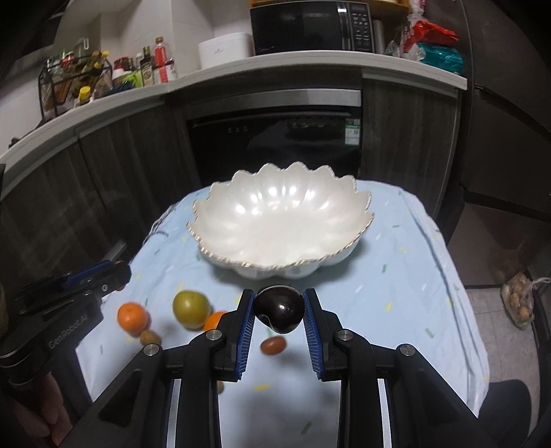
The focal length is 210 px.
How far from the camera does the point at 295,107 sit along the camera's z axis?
525 mm

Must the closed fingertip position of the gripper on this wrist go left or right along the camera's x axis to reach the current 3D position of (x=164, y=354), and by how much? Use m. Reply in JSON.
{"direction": "left", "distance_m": 0.043}

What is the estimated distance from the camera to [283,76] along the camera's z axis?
18.38 inches

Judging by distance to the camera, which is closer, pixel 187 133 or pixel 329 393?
pixel 329 393

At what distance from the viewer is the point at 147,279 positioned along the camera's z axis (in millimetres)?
291

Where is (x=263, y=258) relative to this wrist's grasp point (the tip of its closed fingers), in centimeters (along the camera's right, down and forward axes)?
(-2.3, -0.6, 17.4)

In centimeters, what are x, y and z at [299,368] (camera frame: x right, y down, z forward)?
(2.1, 13.2, 18.4)

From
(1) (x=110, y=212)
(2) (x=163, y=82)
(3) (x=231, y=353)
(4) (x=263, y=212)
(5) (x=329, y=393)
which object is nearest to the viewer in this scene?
(3) (x=231, y=353)

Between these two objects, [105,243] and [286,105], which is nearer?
[105,243]

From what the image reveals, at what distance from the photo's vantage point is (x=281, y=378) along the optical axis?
17.7 cm

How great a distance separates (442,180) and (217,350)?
77.1cm

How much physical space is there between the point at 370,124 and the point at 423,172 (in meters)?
0.236

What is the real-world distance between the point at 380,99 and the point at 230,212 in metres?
0.502

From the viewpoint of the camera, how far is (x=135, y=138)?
0.465 meters

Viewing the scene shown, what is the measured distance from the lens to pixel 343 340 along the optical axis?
69mm

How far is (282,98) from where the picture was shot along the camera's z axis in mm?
514

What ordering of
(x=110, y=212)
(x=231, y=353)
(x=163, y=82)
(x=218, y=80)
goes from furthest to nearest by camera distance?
(x=163, y=82), (x=218, y=80), (x=110, y=212), (x=231, y=353)

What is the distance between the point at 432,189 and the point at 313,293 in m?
0.702

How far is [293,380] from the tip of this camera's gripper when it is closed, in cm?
11.4

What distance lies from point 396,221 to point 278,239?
0.215 meters

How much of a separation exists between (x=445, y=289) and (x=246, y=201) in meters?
0.370

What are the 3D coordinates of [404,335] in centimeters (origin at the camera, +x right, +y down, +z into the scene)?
(14.1, 11.0, 18.9)

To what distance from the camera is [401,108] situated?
442mm

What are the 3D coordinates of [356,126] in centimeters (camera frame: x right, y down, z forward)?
(22.3, -31.6, 51.9)

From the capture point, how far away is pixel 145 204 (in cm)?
55.5

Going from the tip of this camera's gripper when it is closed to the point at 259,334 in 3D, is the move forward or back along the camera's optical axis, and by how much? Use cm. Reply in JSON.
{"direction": "forward", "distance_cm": 9.0}
